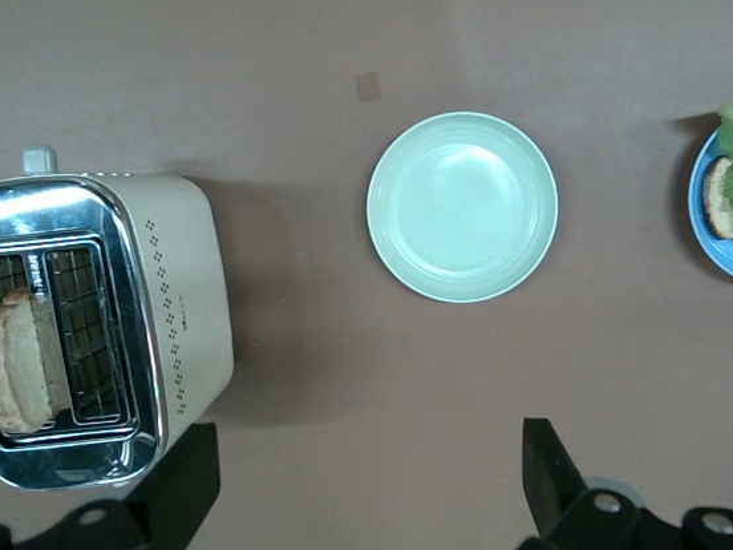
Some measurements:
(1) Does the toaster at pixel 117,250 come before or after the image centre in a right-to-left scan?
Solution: after
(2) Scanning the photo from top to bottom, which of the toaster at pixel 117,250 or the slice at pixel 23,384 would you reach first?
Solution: the toaster
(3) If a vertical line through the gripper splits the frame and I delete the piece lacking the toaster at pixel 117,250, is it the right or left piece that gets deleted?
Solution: right
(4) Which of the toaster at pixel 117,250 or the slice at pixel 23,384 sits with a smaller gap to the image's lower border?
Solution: the slice
